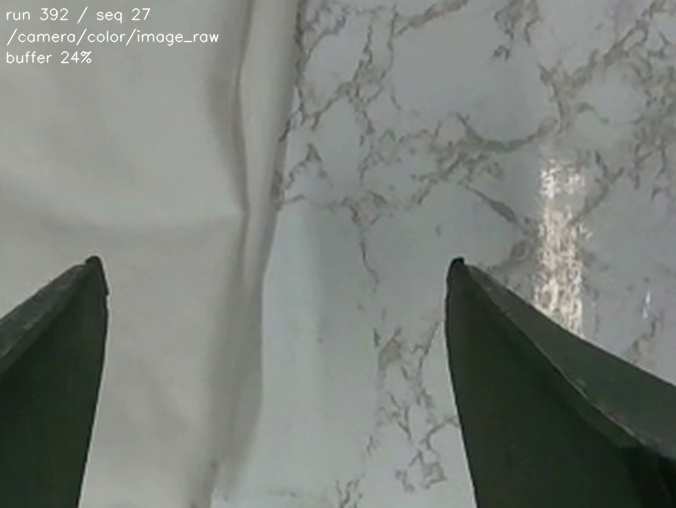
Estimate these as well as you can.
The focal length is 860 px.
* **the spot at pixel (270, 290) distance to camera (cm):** 22.5
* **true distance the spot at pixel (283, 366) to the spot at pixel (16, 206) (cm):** 8.5
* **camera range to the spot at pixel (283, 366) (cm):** 22.7
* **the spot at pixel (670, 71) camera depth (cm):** 20.5
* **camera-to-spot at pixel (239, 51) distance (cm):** 21.6
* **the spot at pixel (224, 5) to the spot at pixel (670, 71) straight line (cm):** 11.1
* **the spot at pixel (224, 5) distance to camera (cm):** 21.5
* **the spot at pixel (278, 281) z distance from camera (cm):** 22.4
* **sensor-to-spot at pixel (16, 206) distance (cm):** 22.9
